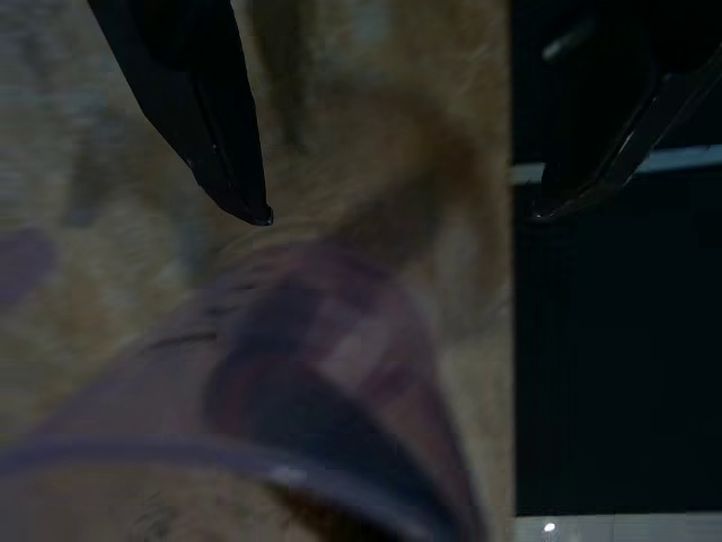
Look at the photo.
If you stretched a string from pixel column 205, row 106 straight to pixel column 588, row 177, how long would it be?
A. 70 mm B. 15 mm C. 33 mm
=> A. 70 mm
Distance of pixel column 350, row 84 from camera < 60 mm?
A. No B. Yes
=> A. No
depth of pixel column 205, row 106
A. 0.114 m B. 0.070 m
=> B. 0.070 m
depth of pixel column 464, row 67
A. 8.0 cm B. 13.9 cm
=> B. 13.9 cm
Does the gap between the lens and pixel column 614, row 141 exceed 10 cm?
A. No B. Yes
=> A. No
